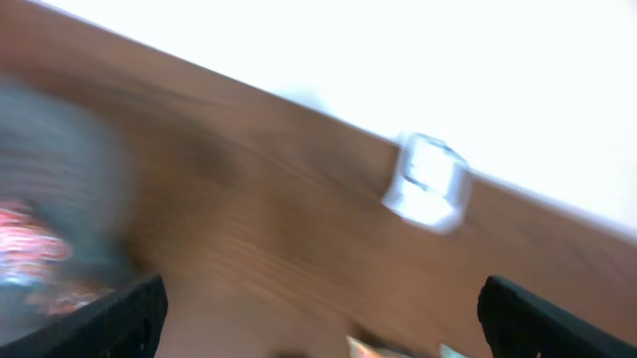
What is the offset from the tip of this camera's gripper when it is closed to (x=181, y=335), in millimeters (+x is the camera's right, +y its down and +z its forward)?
(-169, 156, 296)

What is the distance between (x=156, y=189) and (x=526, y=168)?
616mm

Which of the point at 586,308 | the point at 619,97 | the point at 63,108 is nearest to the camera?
the point at 619,97

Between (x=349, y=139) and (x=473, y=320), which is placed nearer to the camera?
(x=473, y=320)

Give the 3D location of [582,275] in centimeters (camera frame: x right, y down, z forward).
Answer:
(46.9, 17.3, 57.3)

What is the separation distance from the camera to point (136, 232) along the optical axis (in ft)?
1.414

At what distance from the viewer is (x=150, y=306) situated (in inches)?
3.55

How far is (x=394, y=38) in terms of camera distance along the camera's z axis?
419 millimetres

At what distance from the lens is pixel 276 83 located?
0.550 meters

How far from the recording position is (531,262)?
0.560 m

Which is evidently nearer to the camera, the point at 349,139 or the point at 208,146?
the point at 208,146

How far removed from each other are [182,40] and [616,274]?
2.870 ft

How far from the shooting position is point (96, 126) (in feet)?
1.576

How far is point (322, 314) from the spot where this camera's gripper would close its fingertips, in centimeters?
37.7

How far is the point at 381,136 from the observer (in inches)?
23.52

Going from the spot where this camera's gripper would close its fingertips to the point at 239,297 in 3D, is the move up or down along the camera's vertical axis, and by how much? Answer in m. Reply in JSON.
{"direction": "down", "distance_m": 0.122}

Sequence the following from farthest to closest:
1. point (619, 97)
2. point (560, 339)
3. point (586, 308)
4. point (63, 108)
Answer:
point (586, 308) > point (63, 108) > point (619, 97) > point (560, 339)

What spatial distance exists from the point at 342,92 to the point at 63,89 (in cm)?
43.5

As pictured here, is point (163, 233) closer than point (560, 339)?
No

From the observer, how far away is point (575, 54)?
0.389 meters

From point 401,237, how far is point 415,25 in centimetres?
31.1

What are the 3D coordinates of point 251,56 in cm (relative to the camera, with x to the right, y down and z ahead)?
(-11.1, -19.7, 51.3)

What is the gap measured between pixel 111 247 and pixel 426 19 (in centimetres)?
49.0

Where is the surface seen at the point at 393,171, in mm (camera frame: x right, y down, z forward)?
(130, -15, 577)

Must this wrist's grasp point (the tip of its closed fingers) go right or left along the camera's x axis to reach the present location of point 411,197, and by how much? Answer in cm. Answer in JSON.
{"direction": "right", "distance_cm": 13.7}

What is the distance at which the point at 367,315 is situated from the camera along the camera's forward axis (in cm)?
45.4

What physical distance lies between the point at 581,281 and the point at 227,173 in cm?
64.0
